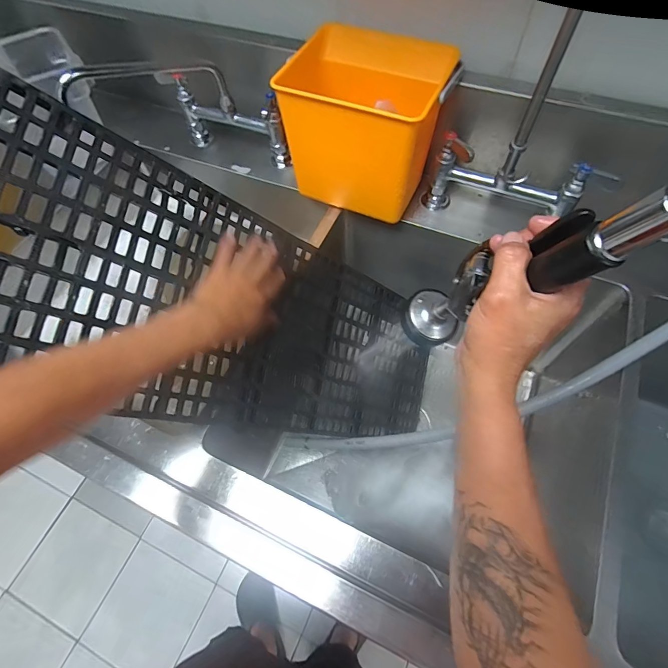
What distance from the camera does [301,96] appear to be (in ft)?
1.795

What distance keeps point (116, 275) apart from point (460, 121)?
607mm

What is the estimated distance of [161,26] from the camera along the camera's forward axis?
0.765 m

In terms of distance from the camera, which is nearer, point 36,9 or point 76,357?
point 76,357

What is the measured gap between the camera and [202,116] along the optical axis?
0.784 metres

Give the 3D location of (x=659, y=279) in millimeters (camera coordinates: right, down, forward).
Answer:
(627, -106, 733)

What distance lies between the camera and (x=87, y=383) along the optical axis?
1.034 ft

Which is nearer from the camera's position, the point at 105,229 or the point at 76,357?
the point at 76,357

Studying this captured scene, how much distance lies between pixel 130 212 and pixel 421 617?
56.0cm

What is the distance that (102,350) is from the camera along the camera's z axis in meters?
0.325

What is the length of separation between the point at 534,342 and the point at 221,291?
13.23 inches

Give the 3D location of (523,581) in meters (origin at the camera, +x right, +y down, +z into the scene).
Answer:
(0.129, 0.168, 0.259)

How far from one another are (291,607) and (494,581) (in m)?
1.133

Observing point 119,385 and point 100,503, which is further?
point 100,503

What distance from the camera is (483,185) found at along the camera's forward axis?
2.105ft

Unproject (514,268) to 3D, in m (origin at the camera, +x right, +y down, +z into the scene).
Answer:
(0.126, -0.045, 0.265)

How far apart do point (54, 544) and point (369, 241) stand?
4.515 feet

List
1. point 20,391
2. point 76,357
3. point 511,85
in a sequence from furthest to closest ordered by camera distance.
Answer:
point 511,85 → point 76,357 → point 20,391

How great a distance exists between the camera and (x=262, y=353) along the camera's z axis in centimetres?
57.0

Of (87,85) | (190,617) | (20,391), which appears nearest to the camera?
(20,391)

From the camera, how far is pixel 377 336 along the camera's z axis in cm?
75.4

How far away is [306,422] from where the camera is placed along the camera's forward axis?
63.0 cm

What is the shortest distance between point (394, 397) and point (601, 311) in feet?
1.335
